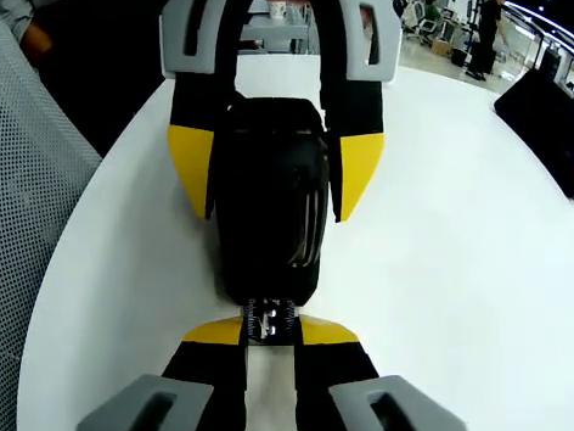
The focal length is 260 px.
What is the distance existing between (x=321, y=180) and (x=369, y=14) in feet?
0.241

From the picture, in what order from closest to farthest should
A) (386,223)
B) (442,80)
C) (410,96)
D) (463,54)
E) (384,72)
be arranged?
(384,72), (386,223), (410,96), (442,80), (463,54)

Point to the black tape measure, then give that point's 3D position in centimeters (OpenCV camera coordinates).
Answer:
(271, 191), at (-0.5, -0.8, 8.5)

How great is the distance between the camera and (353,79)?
0.090 metres

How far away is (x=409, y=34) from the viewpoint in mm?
3394

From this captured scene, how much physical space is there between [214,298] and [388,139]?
0.207m

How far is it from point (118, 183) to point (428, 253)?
0.796 feet

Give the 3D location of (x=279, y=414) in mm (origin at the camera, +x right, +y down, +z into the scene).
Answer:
(-1, 95, 96)

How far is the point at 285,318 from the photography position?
118 millimetres

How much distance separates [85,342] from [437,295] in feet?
0.697

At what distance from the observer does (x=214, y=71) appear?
8.6cm

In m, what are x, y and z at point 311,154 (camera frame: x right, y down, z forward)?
(0.009, -0.021, 0.086)

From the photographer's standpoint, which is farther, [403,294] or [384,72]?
[403,294]

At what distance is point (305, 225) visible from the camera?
0.091 meters

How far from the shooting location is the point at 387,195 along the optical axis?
0.605 feet

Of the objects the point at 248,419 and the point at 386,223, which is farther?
the point at 386,223

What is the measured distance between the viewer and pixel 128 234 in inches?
6.01

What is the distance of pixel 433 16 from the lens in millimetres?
2962
